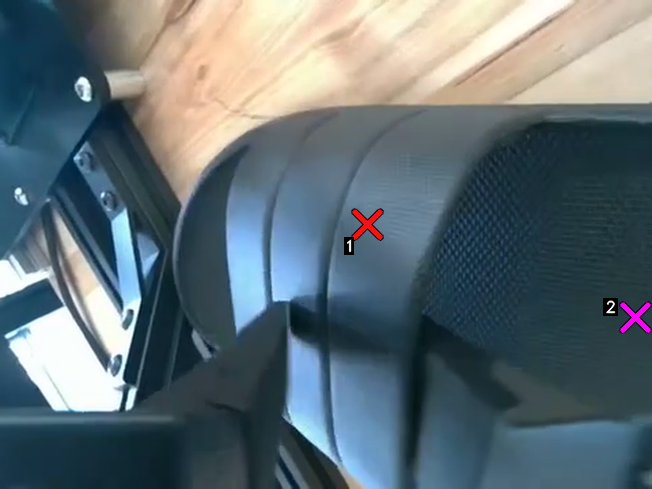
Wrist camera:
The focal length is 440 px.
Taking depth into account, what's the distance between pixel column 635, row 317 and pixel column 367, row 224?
roughly 2.8 inches
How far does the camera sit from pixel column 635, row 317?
roughly 4.2 inches
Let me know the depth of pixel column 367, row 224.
roughly 3.5 inches
